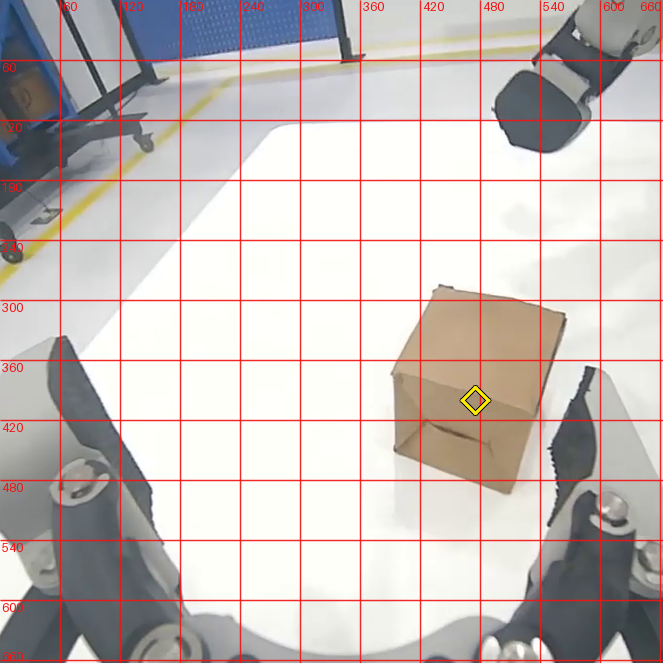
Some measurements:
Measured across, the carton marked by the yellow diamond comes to 77mm.
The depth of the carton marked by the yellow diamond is 245mm.
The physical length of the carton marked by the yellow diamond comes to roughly 113mm.
